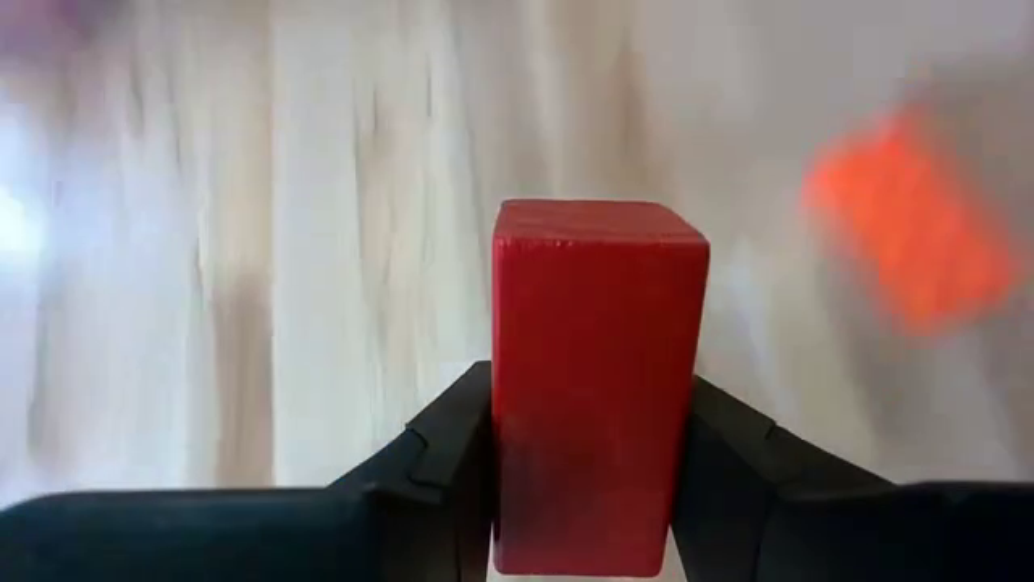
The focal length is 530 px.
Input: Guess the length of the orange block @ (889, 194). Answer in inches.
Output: I'd put the orange block @ (889, 194) at 2.9 in.
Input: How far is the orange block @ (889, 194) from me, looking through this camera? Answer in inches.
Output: 7.3 in or so.
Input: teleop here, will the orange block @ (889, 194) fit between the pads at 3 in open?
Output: yes
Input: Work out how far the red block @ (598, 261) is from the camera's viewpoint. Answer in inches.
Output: The depth is 2.8 in.
